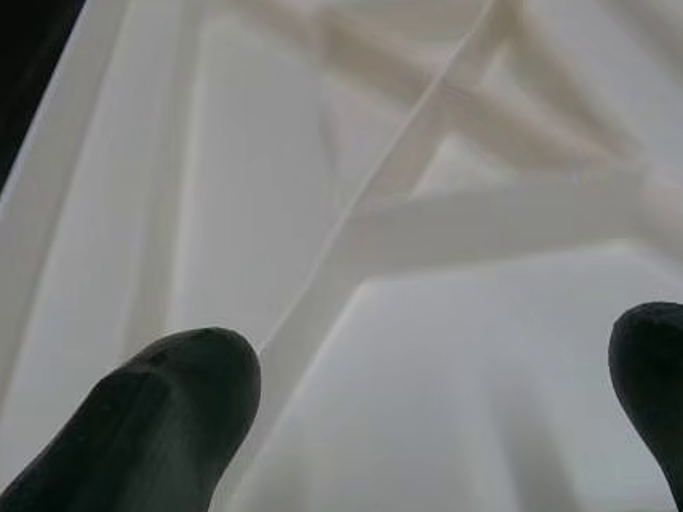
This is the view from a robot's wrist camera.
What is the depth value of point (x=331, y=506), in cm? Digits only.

15.7

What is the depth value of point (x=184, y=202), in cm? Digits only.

23.2

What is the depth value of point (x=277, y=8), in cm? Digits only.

30.6

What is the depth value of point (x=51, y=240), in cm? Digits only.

21.4

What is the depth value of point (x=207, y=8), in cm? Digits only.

34.4

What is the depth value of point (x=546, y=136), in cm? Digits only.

24.2

